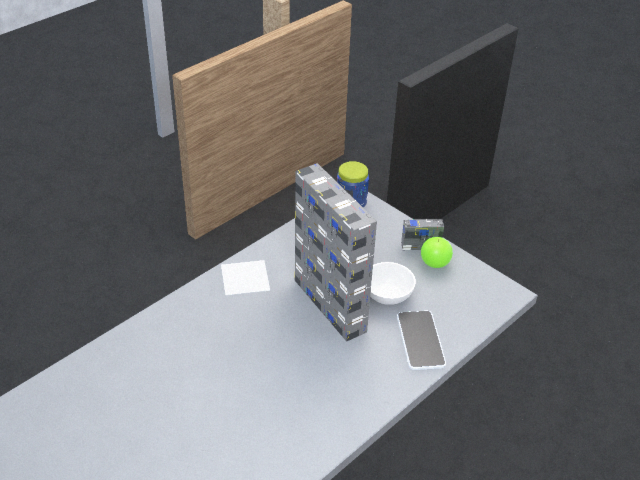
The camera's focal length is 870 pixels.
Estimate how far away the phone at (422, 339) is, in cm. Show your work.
True span: about 7.3 cm
Edge pixels: (404, 344), (437, 336)
Span in the image = sqrt((437 - 404)^2 + (344 - 336)^2) = 34 px
Depth = focal length * true span / span in the image = 870 * 7.3 / 34 = 186.8 cm
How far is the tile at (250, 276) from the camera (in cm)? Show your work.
True span: about 9.6 cm
Edge pixels: (223, 280), (266, 275)
Span in the image = sqrt((266 - 223)^2 + (280 - 275)^2) = 43 px
Depth = focal length * true span / span in the image = 870 * 9.6 / 43 = 194.2 cm
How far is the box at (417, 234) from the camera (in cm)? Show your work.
True span: about 9.3 cm
Edge pixels: (402, 234), (442, 234)
Span in the image = 442 - 402 = 40 px
Depth = focal length * true span / span in the image = 870 * 9.3 / 40 = 202.3 cm
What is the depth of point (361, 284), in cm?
172.2
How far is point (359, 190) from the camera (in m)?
2.093
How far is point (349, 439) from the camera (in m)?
1.627
